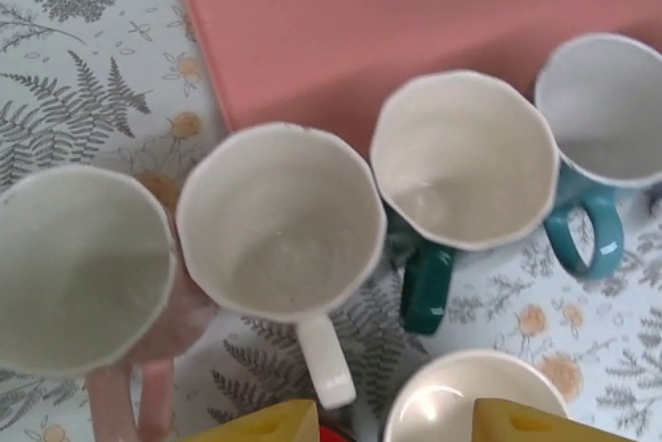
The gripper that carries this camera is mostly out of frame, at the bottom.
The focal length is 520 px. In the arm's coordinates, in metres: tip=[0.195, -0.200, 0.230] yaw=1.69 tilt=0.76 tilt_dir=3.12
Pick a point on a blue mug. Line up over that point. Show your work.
Blue mug: at (613, 100)
Going straight down, the gripper lands at: (348, 400)
Gap right in the image ≈ 0.144 m
Gap up in the image ≈ 0.159 m
Image right, in the arm's axes = (cos(yaw), sin(yaw)) = (cos(1.69), sin(1.69)) = (-0.119, 0.993)
Image up, in the arm's axes = (-sin(yaw), cos(yaw)) = (-0.993, -0.119)
Move = gap right × image right + gap up × image up = 0.144 × (-0.119, 0.993) + 0.159 × (-0.993, -0.119) = (-0.175, 0.124) m
Goal = tip + move = (0.195, -0.200) + (-0.175, 0.124) = (0.020, -0.076) m
Length of the move = √((-0.175)² + 0.124²) = 0.214 m
Lined up before the move (within 0.02 m)? 0.214 ≥ 0.02, so no
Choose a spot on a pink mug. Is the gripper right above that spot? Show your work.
Pink mug: at (77, 286)
Going straight down, the gripper lands at: (348, 400)
Gap right in the image ≈ -0.119 m
Gap up in the image ≈ 0.049 m
Image right, in the arm's axes = (cos(yaw), sin(yaw)) = (cos(1.69), sin(1.69)) = (-0.119, 0.993)
Image up, in the arm's axes = (-sin(yaw), cos(yaw)) = (-0.993, -0.119)
Move = gap right × image right + gap up × image up = -0.119 × (-0.119, 0.993) + 0.049 × (-0.993, -0.119) = (-0.034, -0.124) m
Goal = tip + move = (0.195, -0.200) + (-0.034, -0.124) = (0.161, -0.324) m
Length of the move = √((-0.034)² + (-0.124)²) = 0.129 m
Lined up (within 0.02 m)? 0.129 ≥ 0.02, so no
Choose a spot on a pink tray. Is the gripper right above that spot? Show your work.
Pink tray: at (312, 29)
Going straight down, the gripper lands at: (348, 400)
Gap right in the image ≈ -0.027 m
Gap up in the image ≈ 0.246 m
Image right, in the arm's axes = (cos(yaw), sin(yaw)) = (cos(1.69), sin(1.69)) = (-0.119, 0.993)
Image up, in the arm's axes = (-sin(yaw), cos(yaw)) = (-0.993, -0.119)
Move = gap right × image right + gap up × image up = -0.027 × (-0.119, 0.993) + 0.246 × (-0.993, -0.119) = (-0.241, -0.056) m
Goal = tip + move = (0.195, -0.200) + (-0.241, -0.056) = (-0.046, -0.256) m
Length of the move = √((-0.241)² + (-0.056)²) = 0.247 m
Lined up (within 0.02 m)? 0.247 ≥ 0.02, so no
